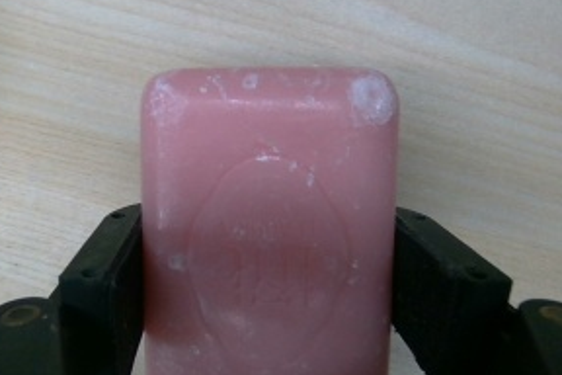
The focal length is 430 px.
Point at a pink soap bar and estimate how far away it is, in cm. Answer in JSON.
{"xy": [270, 141], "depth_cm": 7.9}
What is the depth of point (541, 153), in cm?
11.3
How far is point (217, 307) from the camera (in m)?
0.084
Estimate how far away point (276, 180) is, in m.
0.079
